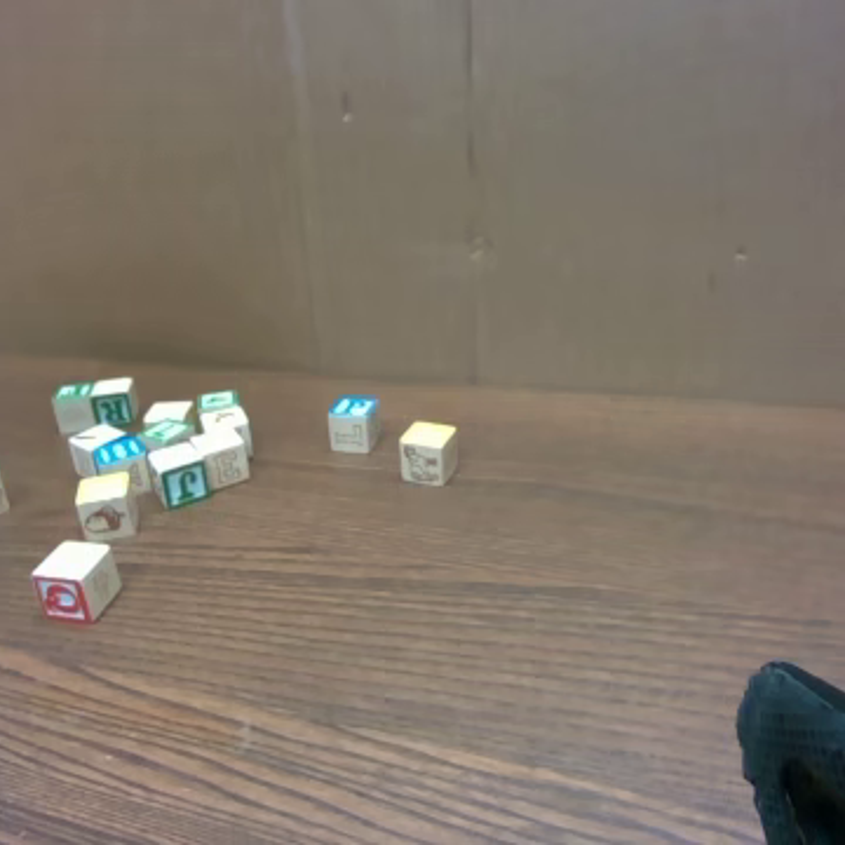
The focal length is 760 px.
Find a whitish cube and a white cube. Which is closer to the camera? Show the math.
Whitish cube: pixel (355, 409), depth ≈ 54.4 cm
White cube: pixel (428, 442), depth ≈ 49.2 cm
Compare the depths: 49.2 < 54.4
Closer to the camera: white cube
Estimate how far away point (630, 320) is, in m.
0.584
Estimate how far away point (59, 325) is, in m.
0.808
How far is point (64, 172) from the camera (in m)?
0.719
